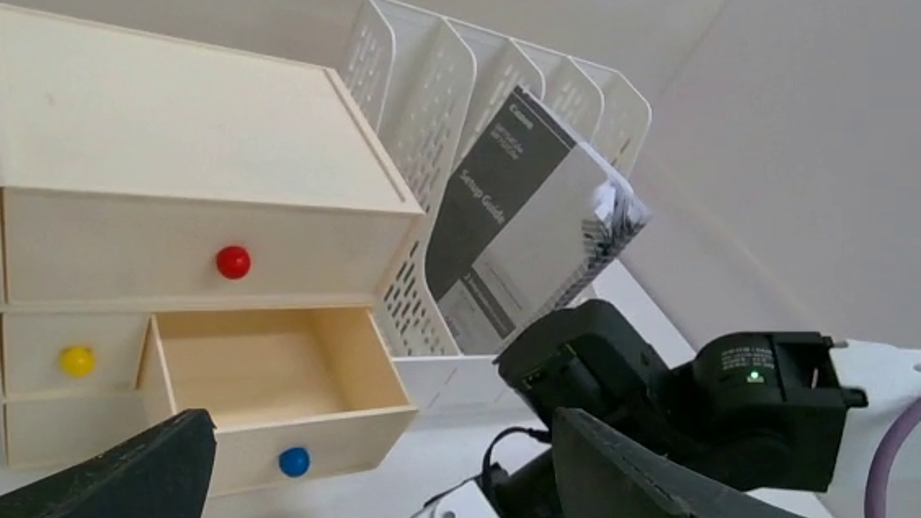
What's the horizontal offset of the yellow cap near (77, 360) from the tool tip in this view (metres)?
It's 0.182 metres to the left.
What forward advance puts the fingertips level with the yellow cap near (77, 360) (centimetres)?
Still 14.7 centimetres.
